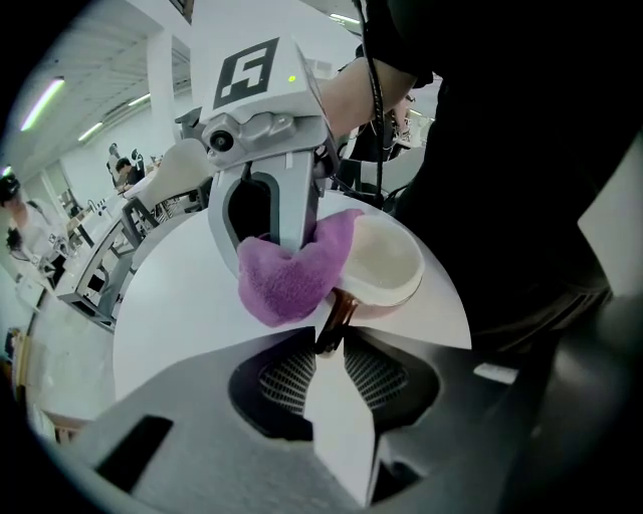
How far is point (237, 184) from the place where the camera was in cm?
11.9

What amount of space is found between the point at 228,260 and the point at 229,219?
38 millimetres

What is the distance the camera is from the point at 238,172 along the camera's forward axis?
0.390 feet

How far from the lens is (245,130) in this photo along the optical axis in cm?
10.2

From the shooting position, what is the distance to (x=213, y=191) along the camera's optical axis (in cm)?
12.5

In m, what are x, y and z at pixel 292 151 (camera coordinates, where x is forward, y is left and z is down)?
(0.110, 0.028, -0.086)

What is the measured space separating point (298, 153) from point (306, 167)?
1.6 cm

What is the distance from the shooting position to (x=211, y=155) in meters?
0.11

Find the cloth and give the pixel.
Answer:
(292,273)

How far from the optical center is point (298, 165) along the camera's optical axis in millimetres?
111

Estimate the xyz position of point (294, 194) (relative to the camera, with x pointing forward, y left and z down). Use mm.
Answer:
(113, 25, -48)

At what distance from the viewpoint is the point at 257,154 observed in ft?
0.37

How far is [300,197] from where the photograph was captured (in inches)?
4.43
